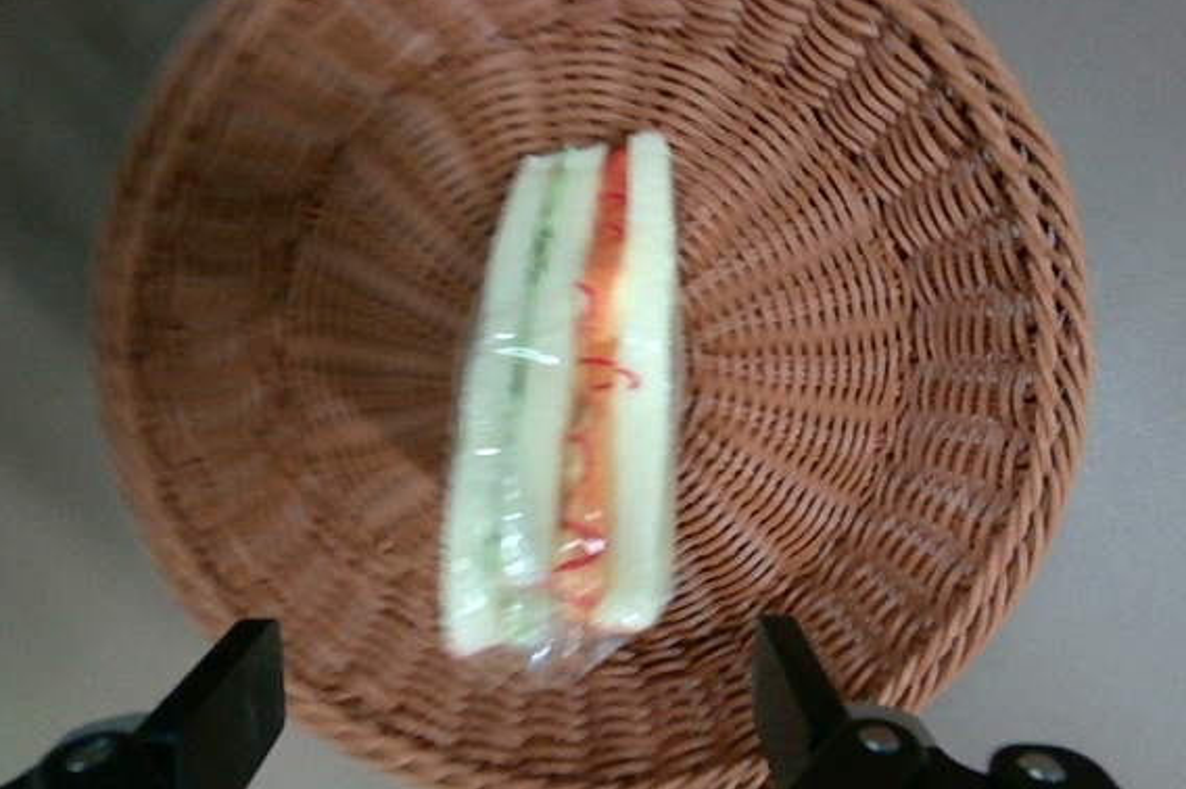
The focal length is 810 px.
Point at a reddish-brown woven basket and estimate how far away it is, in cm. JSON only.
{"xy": [890, 272], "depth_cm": 26.5}
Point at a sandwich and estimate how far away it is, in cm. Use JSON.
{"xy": [573, 416], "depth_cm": 19.4}
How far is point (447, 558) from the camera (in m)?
0.182
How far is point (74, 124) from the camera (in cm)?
28.5
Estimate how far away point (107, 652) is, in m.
0.325
